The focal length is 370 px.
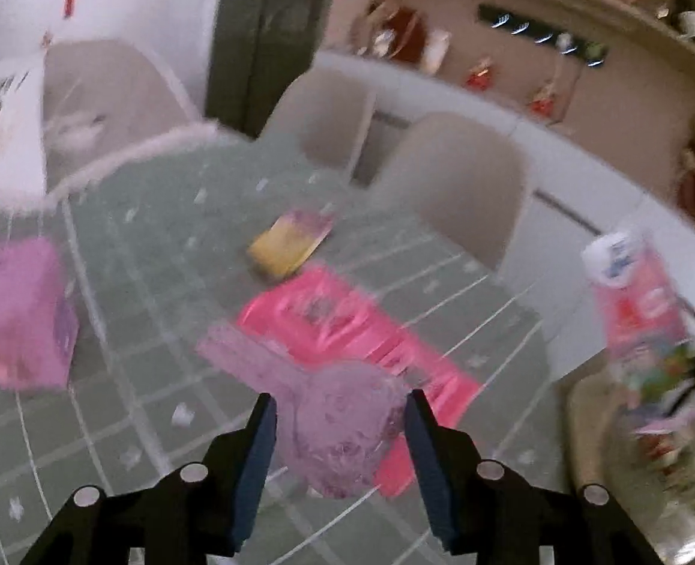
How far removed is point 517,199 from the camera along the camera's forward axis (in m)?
0.84

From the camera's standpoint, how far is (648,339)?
13.9 cm

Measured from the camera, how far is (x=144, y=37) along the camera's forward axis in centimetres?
136.3

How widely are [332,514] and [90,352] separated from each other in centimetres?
22.0

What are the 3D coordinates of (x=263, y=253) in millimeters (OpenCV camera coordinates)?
(-81, -29, 353)

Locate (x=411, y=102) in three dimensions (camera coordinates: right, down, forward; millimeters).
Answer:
(211, -596, 1105)

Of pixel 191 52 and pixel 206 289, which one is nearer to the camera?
pixel 206 289

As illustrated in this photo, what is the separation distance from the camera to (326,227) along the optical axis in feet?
1.49

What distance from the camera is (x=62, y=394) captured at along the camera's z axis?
203 millimetres

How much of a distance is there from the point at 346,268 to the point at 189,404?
0.23 meters

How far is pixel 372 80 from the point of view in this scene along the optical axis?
1162 millimetres

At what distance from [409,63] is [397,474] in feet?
4.95

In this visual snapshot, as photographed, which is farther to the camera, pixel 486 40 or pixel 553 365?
pixel 486 40

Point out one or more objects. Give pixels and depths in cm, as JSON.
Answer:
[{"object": "crumpled pink wrapper", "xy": [335, 418], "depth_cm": 11.7}, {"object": "yellow snack wrapper", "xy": [291, 241], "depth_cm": 38.0}]

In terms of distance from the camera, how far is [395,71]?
3.584 ft

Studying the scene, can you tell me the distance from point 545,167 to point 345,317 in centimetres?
91.1

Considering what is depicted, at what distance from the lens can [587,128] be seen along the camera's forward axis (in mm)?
980

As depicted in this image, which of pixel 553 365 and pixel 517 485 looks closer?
pixel 517 485
